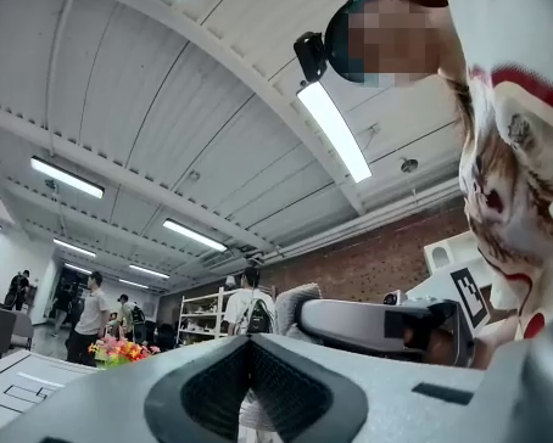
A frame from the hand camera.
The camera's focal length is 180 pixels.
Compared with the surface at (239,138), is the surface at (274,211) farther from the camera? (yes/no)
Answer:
Yes.
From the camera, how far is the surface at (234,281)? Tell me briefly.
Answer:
The depth of the surface at (234,281) is 12.7 feet.
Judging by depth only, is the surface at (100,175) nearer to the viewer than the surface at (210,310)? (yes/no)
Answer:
Yes.
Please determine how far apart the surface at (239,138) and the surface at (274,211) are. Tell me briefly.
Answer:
Going straight from the surface at (239,138) to the surface at (274,211) covers 4.7 feet.
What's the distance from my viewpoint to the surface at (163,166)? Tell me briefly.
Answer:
Looking through the camera, the surface at (163,166) is about 7.1 feet away.
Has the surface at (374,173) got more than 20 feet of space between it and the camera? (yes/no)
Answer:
No.
